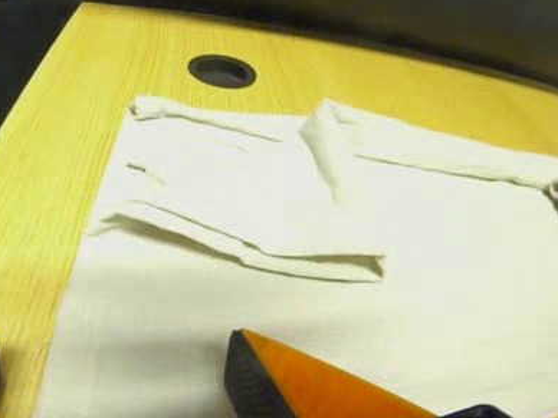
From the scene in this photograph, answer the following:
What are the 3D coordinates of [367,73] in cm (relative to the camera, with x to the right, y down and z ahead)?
(9.0, -13.9, 41.8)

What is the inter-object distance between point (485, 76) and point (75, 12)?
48.1 cm

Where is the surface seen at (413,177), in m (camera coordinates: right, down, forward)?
(0.092, -0.021, 0.302)

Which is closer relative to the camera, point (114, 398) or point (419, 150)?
point (114, 398)

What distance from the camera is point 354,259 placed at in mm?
226

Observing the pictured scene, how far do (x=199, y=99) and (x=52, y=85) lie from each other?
0.342 ft

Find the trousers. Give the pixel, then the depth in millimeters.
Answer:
[353, 272], 221 millimeters

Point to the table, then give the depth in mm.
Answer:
(9, 230), 183 mm

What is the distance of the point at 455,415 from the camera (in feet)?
0.32

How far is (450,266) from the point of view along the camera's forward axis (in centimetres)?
25.1

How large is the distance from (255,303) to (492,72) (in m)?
0.50

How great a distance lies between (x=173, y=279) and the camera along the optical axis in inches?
7.49

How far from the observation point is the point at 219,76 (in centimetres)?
33.8

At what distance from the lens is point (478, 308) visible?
23.5 centimetres

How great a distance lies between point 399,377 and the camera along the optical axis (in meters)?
0.19

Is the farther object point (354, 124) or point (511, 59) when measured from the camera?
point (511, 59)

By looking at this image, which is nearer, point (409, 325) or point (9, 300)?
point (9, 300)

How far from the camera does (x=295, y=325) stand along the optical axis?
192 millimetres

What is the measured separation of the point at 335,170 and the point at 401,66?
26.8 cm
